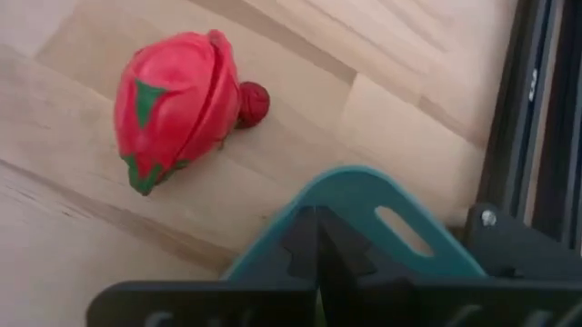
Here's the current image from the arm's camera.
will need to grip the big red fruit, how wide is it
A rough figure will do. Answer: 5 centimetres
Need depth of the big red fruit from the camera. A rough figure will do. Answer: 11 centimetres
